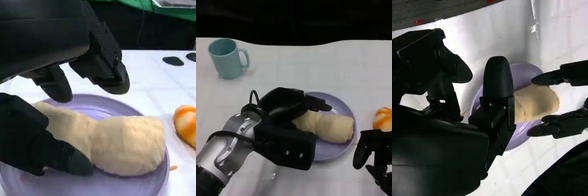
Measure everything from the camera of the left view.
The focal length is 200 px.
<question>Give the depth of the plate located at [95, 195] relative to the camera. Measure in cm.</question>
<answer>The depth is 20.1 cm.</answer>
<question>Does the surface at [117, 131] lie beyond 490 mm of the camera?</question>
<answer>Nope</answer>
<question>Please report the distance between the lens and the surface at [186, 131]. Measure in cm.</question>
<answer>It's about 27.9 cm away.</answer>
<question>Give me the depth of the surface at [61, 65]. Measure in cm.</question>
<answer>Approximately 46.6 cm.</answer>
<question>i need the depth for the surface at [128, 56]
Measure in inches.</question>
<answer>Close to 21.1 in.</answer>
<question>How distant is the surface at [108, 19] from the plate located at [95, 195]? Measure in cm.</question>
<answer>It's about 69.1 cm.</answer>
